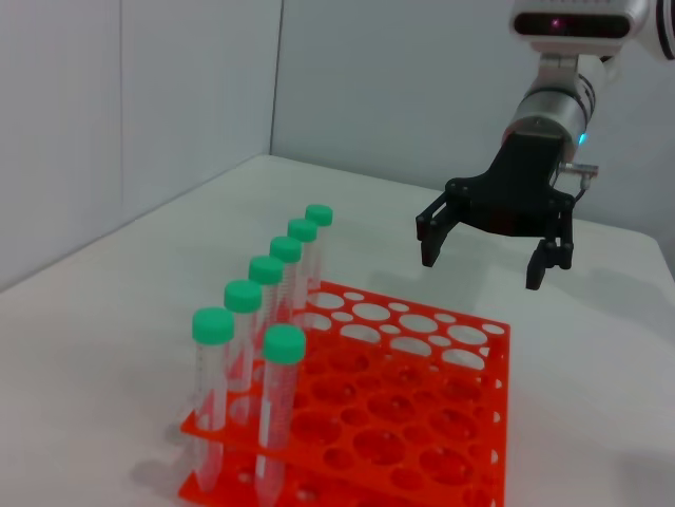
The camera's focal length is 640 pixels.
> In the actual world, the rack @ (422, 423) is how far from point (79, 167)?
404mm
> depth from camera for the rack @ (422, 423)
380mm
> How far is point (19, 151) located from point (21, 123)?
23mm
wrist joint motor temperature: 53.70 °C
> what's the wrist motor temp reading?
53.70 °C
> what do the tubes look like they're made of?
They look like clear plastic.
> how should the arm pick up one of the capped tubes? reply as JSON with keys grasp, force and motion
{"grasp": "close on the tube just below the cap", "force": "gentle", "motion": "lift straight up until clear of the holder, keeping it upright"}
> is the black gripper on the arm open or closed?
It's open, with its two fingers spread apart.
